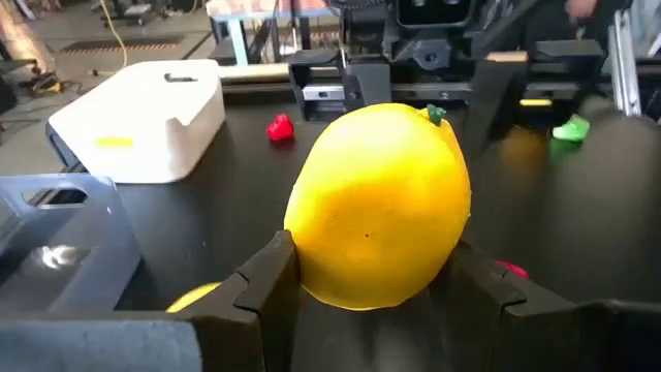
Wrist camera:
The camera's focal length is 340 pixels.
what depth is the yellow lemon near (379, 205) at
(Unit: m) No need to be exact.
0.08 metres.

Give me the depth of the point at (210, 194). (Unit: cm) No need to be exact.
37 centimetres.

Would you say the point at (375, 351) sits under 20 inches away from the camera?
Yes.

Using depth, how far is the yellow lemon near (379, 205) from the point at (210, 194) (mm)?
327 millimetres.

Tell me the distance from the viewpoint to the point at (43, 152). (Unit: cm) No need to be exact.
214 centimetres.

